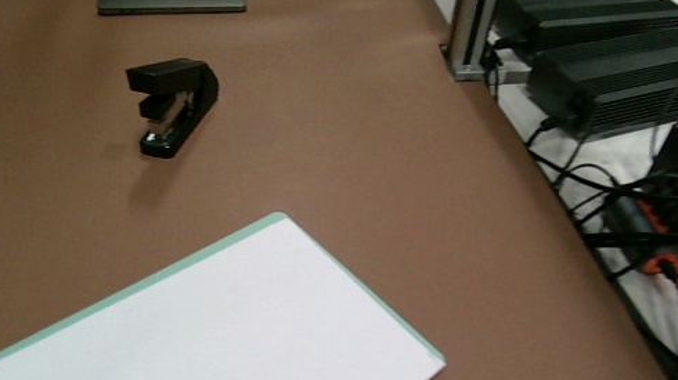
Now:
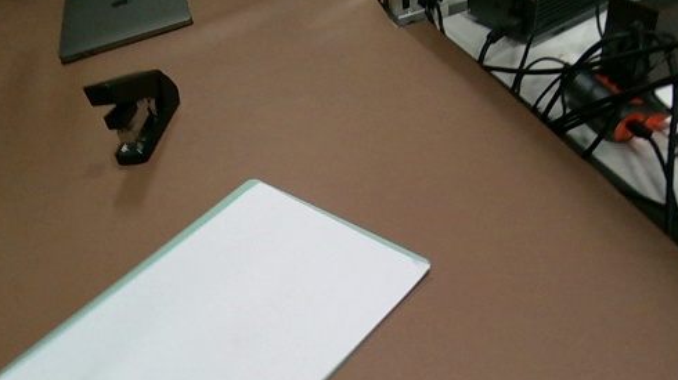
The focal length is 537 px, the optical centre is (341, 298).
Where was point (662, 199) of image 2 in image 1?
[675, 348]
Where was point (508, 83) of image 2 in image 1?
[551, 178]
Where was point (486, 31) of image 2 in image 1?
[540, 115]
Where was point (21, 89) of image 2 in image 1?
[49, 30]
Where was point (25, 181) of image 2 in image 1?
[36, 143]
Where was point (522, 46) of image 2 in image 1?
[571, 141]
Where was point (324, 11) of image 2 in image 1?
[382, 40]
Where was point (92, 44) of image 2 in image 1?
[134, 3]
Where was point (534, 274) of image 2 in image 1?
out of view
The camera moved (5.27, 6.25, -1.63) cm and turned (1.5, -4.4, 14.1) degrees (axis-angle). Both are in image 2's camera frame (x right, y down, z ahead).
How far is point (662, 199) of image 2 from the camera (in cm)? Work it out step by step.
In image 1: (675, 348)
Lens distortion: small
With the camera's turn undone = (675, 348) rotated by (-1.5, 4.4, -14.1) degrees = (739, 272)
Disparity in x = 739 − 662 = 77 px
Pixels from centre = 739 − 341 = 398 px
Depth = (focal length × move right − pixels from centre × move ahead) ÷ disparity = (537 × 5.27 − 398 × (-1.63)) ÷ 77 = (2829.99 − (-648.74)) ÷ 77 = 3478.73 ÷ 77 = 45.2 cm
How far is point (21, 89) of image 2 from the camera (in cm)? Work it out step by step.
In image 1: (49, 30)
Lens distortion: small
With the camera's turn undone = (49, 30) rotated by (-1.5, 4.4, -14.1) degrees = (52, 128)
Disparity in y = 128 − 89 = 39 px
Pixels from centre = 128 − 298 = -170 px
Depth = (focal length × move down − pixels from centre × move ahead) ÷ disparity = (537 × 6.25 − (-170) × (-1.63)) ÷ 39 = (3356.25 − 277.1) ÷ 39 = 3079.15 ÷ 39 = 79.0 cm
